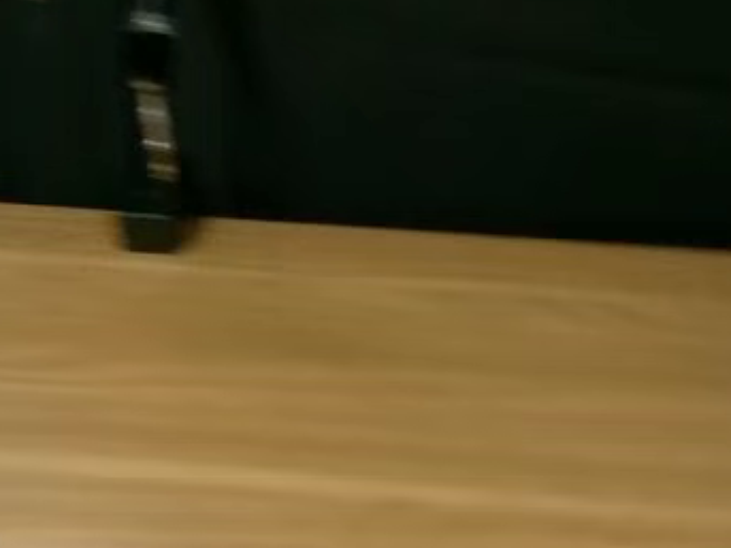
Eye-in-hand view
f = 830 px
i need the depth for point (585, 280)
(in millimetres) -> 586 millimetres
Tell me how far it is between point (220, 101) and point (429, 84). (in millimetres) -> 179 millimetres
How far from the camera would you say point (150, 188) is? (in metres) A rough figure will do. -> 0.62 metres
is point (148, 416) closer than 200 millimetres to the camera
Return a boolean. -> false
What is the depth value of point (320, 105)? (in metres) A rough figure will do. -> 0.69 metres
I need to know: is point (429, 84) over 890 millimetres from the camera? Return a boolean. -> false
